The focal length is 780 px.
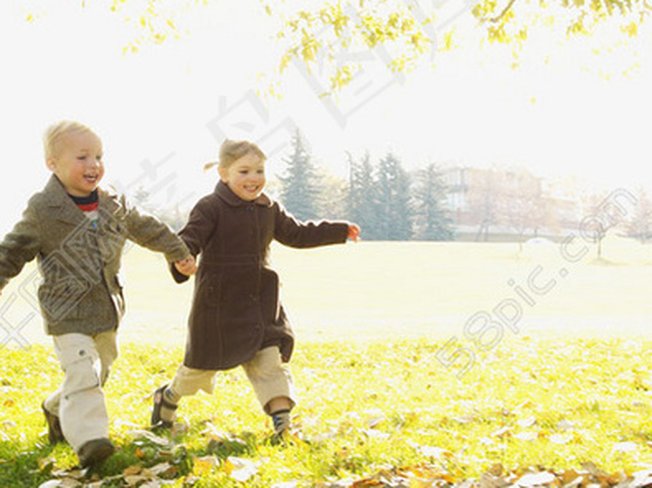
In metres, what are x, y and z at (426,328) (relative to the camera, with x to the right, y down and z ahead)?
(2.35, 2.00, 18.17)

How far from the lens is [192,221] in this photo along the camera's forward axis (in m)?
5.43

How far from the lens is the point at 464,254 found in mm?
47717

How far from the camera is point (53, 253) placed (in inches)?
191

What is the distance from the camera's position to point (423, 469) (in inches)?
177

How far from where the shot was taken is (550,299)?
121ft

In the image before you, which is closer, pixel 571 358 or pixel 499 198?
pixel 571 358

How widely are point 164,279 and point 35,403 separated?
27.0 meters

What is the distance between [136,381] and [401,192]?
43804 millimetres

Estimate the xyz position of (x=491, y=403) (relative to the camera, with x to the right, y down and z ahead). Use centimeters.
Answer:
(161, 156, 759)

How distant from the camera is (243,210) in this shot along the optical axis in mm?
5539

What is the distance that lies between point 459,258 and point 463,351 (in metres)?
34.0

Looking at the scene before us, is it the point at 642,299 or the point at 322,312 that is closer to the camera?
the point at 322,312

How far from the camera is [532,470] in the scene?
408 cm

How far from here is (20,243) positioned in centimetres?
481

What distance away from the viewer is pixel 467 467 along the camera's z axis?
188 inches

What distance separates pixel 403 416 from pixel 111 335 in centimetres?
268

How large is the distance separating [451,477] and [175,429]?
8.00ft

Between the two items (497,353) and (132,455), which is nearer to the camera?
(132,455)

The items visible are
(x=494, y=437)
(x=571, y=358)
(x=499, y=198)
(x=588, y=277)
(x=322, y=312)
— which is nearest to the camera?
(x=494, y=437)

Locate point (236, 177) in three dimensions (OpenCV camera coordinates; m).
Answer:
(-0.63, -0.47, 5.45)

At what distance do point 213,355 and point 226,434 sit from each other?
660mm

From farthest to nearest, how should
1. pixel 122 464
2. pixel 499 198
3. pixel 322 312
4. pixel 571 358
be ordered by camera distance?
1. pixel 499 198
2. pixel 322 312
3. pixel 571 358
4. pixel 122 464
